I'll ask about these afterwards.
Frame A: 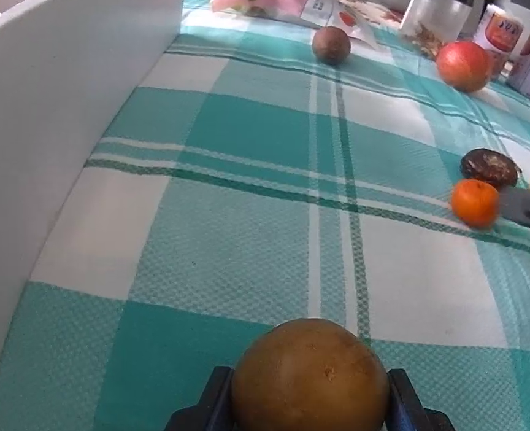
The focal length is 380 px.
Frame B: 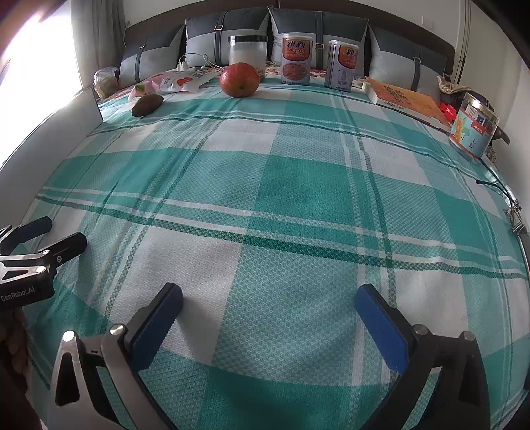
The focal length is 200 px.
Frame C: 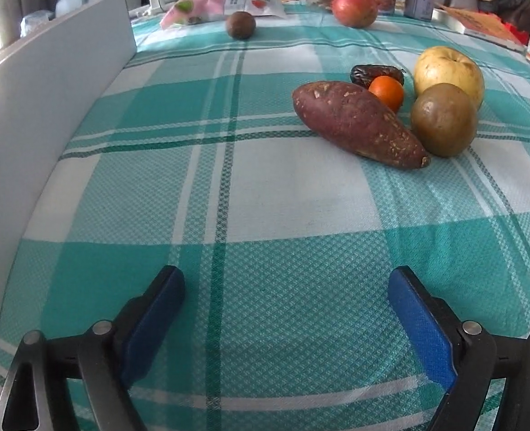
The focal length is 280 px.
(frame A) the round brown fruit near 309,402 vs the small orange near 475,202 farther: The small orange.
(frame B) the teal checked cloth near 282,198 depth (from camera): 152 millimeters.
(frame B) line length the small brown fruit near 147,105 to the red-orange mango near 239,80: 169 millimeters.
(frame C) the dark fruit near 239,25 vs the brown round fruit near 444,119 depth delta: 153 millimeters.
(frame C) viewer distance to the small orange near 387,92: 165 millimeters.
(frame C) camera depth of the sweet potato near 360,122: 140 millimeters.
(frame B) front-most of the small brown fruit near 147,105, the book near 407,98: The small brown fruit.
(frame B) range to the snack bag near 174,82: 326 millimeters.
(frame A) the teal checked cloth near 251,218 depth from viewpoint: 186 millimeters.
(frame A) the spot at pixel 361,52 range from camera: 414 millimeters.
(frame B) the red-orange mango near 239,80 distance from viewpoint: 260 millimeters.
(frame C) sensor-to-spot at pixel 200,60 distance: 270 millimeters.
